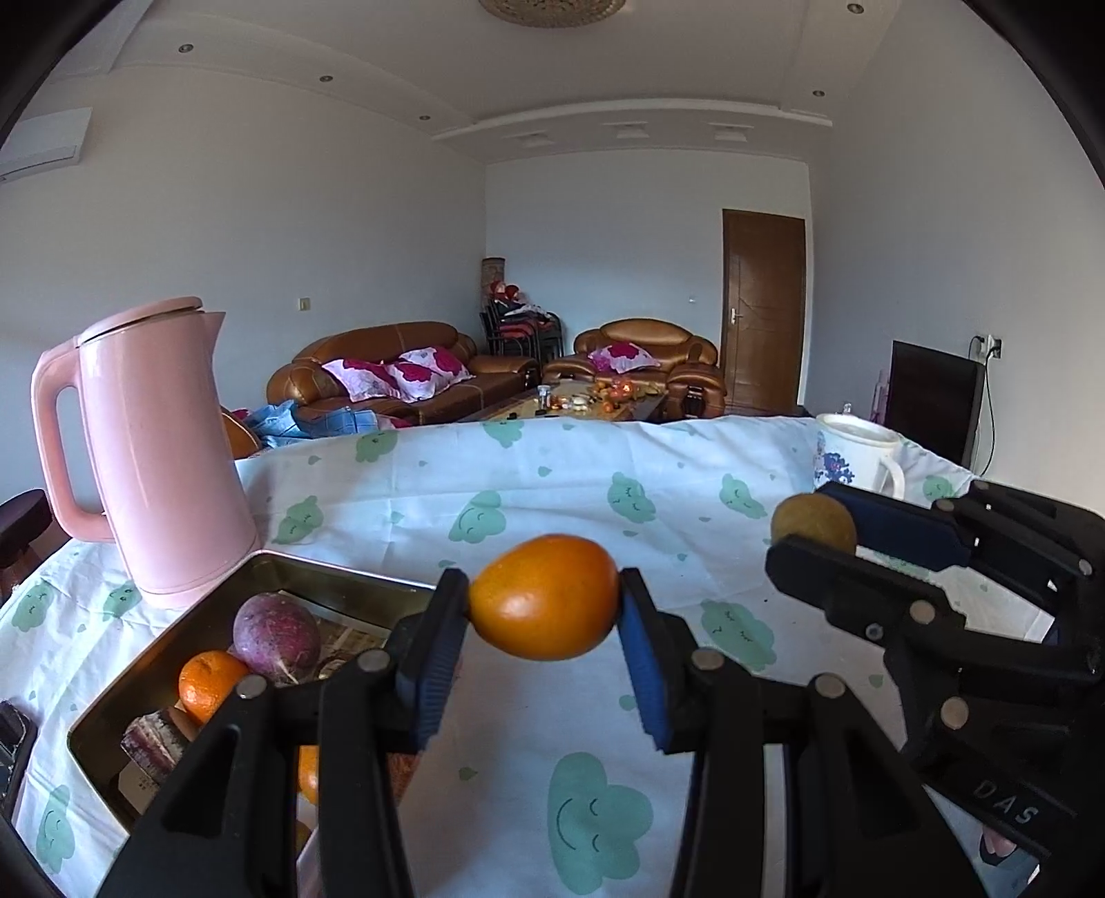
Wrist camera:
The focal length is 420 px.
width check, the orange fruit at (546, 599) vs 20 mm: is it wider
Yes.

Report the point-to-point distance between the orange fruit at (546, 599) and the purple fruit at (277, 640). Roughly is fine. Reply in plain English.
It comes to 164 mm.

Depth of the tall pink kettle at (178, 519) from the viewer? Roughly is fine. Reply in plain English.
About 226 mm from the camera.

